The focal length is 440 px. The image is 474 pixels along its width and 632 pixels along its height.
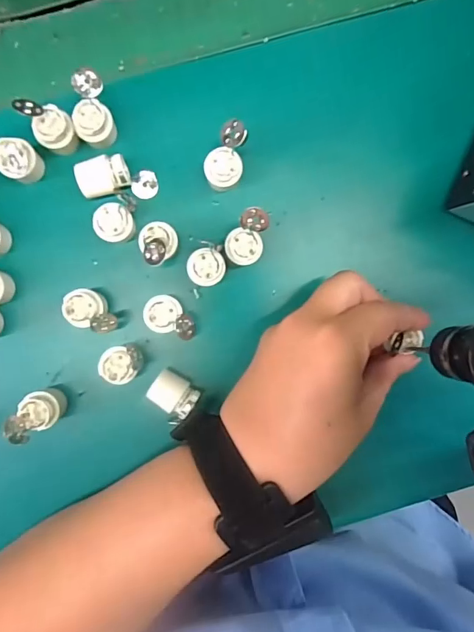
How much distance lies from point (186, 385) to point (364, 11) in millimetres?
253

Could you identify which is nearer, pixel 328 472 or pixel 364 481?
pixel 328 472

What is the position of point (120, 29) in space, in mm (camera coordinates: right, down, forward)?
(-70, -173, 265)

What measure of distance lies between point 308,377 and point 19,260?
0.609ft

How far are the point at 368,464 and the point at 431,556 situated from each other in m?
0.20

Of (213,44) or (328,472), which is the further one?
(213,44)

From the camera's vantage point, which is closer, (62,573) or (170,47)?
(62,573)

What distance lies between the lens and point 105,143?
0.856 ft

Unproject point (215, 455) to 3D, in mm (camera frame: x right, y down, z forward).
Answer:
(-10, 68, 215)

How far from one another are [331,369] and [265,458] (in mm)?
51

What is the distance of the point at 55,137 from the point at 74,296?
0.09 meters

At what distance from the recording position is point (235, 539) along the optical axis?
0.20 m

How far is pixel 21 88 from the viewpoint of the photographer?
263mm

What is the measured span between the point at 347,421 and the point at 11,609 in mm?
175

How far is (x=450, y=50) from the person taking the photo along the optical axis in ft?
0.91

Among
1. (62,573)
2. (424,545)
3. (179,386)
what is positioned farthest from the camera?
(424,545)

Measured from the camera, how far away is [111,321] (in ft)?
0.82

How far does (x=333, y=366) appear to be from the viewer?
8.05 inches

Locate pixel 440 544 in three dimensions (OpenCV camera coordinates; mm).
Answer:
(184, 207, 397)

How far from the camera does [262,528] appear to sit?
20.3 centimetres

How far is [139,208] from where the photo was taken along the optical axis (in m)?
0.26

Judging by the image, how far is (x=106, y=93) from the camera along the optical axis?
26.1 centimetres

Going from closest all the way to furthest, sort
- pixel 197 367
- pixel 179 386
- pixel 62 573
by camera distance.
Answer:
pixel 62 573, pixel 179 386, pixel 197 367
